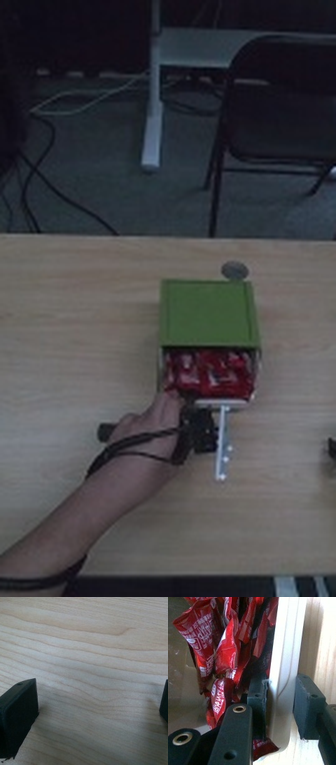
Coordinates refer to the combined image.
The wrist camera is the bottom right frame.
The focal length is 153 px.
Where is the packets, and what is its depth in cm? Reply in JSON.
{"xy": [222, 649], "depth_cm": 9.1}
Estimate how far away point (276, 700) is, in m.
0.092
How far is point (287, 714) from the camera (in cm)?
9.6
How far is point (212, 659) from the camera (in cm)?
9.5
